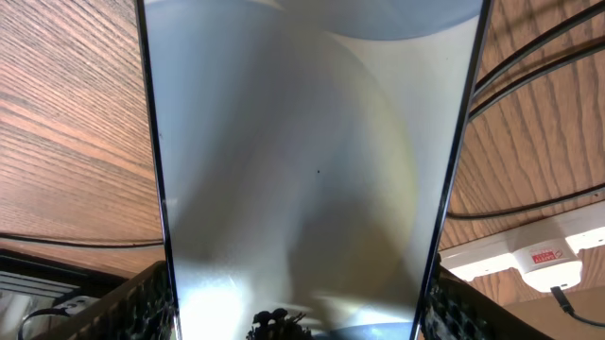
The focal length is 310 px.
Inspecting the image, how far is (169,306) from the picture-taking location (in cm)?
8.8

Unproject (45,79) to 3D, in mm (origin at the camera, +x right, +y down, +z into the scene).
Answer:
(-128, -45, 151)

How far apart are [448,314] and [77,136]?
209mm

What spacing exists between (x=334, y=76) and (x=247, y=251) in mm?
51

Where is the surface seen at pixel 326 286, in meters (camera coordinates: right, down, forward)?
(0.007, 0.033, 0.087)

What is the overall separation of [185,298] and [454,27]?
98mm

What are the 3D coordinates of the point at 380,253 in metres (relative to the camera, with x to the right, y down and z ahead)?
(0.021, 0.022, 0.083)

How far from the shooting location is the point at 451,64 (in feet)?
0.222

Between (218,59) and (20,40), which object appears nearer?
(218,59)

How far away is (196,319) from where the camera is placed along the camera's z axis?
92 mm

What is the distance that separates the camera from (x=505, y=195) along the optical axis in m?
0.274

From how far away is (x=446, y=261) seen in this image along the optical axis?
0.355m

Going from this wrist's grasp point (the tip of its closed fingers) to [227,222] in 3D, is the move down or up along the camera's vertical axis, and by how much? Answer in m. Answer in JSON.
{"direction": "up", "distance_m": 0.020}

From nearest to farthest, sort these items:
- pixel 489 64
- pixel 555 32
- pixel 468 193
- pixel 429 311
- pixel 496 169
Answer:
pixel 429 311 < pixel 555 32 < pixel 489 64 < pixel 496 169 < pixel 468 193

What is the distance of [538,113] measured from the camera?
19.4cm

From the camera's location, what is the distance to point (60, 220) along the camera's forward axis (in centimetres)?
25.2

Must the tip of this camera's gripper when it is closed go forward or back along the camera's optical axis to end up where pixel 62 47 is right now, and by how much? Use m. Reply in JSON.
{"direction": "forward", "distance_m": 0.044}

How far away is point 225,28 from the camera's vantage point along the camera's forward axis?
65 millimetres

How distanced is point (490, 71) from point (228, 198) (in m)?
0.161

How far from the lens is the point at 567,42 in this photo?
15.6cm

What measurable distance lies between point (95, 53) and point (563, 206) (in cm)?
39.7

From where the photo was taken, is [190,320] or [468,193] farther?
[468,193]

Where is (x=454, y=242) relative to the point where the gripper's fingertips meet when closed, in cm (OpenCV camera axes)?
(17.1, 4.8, 25.0)

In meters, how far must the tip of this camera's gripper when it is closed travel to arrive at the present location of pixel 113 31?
0.132

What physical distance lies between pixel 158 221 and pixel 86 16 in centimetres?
17.6

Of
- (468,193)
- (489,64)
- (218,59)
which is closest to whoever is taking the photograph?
(218,59)

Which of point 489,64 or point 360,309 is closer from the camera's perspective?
point 360,309
